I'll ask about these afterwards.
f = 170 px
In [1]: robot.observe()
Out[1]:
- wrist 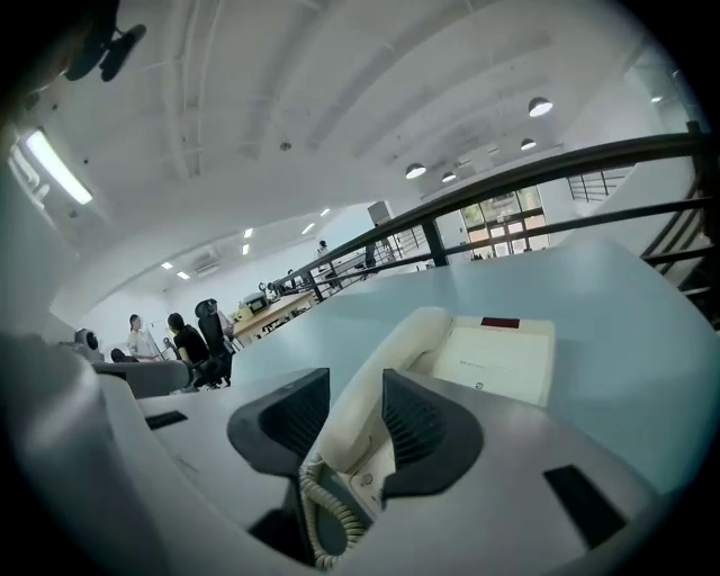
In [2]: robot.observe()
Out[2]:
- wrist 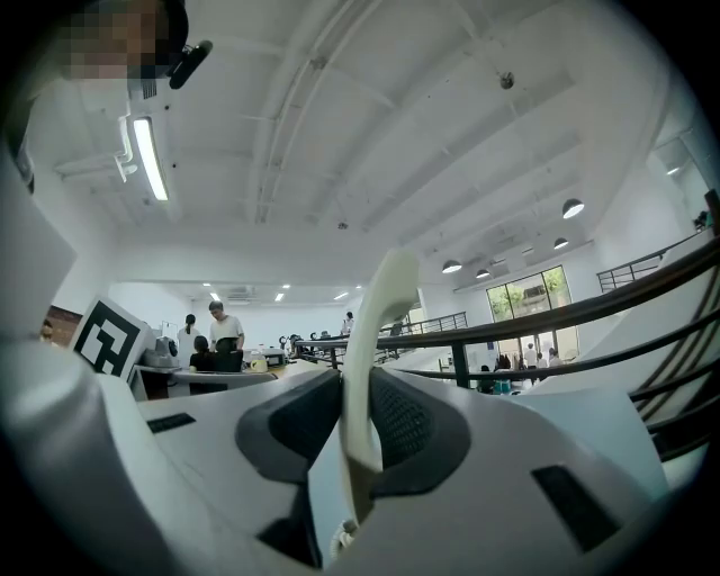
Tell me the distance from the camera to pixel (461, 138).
~6.8 feet
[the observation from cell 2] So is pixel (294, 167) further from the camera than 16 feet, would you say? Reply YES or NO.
NO
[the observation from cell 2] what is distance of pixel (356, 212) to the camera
~12.6 feet
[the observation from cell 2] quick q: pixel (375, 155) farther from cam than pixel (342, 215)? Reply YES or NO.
NO
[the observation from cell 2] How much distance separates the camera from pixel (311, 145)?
~6.9 feet
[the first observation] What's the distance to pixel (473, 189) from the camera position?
~1.7 feet
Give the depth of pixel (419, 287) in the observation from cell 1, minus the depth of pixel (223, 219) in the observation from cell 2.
-7.7 feet
